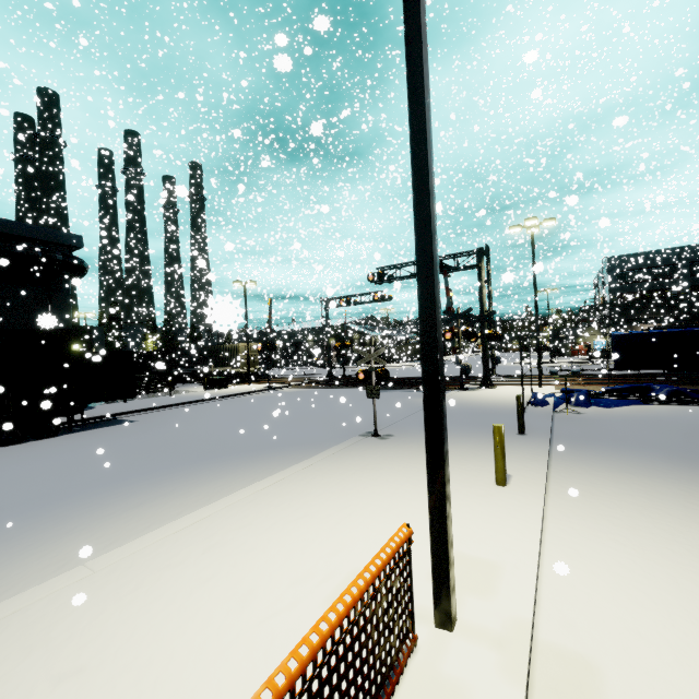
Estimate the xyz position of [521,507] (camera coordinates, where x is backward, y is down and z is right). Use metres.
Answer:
(-5.84, 2.64, 2.87)

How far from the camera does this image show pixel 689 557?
452 centimetres

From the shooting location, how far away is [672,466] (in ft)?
25.2

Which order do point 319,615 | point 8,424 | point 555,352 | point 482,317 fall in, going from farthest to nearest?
point 555,352 → point 482,317 → point 8,424 → point 319,615

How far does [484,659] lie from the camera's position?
3027 mm

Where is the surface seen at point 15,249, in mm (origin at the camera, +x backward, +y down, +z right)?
(-18297, -5232, -17468)

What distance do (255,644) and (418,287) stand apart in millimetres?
3748

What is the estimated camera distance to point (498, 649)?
3.14m

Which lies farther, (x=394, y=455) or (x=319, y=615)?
(x=394, y=455)

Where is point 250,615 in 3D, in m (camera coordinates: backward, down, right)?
(-3.68, 2.80, -1.04)

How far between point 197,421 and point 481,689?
1656cm

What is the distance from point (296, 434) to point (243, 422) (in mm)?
4160

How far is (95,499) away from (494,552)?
8.21m

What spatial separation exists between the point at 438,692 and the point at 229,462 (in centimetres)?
835

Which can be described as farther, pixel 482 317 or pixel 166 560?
pixel 482 317

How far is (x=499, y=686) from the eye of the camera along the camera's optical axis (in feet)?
9.12

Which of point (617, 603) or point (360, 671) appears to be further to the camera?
point (617, 603)

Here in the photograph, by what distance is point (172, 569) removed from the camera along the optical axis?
457 centimetres

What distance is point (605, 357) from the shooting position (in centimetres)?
4641

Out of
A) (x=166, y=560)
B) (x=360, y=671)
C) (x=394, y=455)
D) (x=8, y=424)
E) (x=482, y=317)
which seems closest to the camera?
(x=360, y=671)

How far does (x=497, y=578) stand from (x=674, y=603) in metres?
1.80

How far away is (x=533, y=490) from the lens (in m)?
6.44

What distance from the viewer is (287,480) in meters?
7.64
